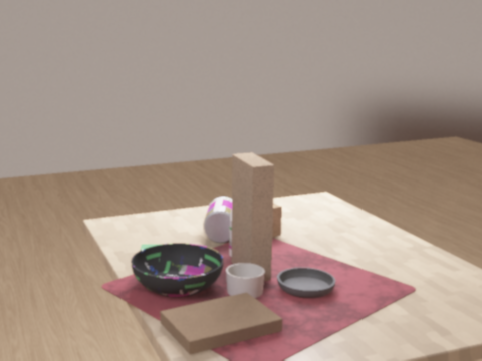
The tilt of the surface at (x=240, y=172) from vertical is 0°.
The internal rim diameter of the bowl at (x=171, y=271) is 16.3 cm.
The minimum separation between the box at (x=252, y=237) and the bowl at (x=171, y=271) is 4.9 cm.
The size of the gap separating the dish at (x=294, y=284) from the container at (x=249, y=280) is 2.7 cm.
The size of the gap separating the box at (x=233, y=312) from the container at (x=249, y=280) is 1.7 cm.
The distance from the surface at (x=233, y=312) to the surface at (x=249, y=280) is 9.9 cm.
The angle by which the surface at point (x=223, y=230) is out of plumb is 0°.
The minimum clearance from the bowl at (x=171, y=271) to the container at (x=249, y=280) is 0.7 cm.
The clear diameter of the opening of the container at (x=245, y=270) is 6.2 cm.
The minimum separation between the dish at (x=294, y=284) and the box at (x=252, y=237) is 1.7 cm.
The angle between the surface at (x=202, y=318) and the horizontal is 0°.
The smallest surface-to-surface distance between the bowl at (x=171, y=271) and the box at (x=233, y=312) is 4.0 cm.
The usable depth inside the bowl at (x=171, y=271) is 4.5 cm.
